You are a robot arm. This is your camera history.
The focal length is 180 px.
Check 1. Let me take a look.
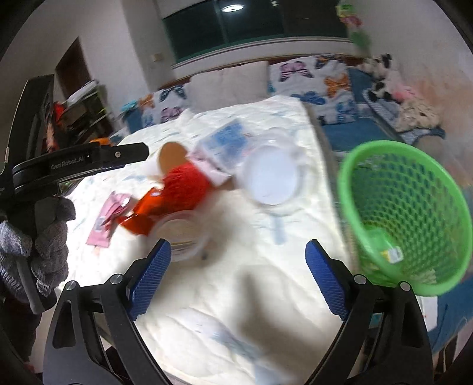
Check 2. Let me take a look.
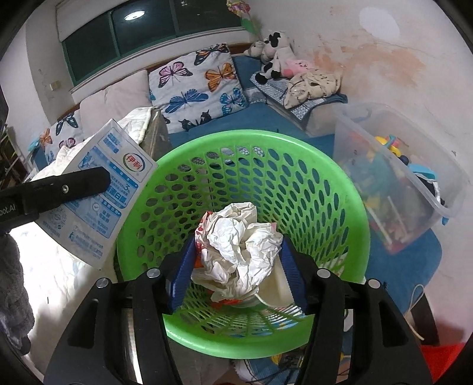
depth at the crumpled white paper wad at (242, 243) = 4.2 inches
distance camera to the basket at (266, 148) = 10.2 inches
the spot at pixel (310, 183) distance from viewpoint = 9.5 inches
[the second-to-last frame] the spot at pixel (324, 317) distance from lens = 4.5 inches
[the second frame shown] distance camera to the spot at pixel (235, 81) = 40.2 inches
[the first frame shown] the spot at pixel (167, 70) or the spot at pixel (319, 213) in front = the spot at pixel (319, 213)
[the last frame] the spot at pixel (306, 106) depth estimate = 27.2 inches
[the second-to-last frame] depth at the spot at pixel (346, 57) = 35.3 inches
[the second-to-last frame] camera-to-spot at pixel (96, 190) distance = 16.3 inches
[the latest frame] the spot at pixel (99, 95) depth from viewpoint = 32.9 inches
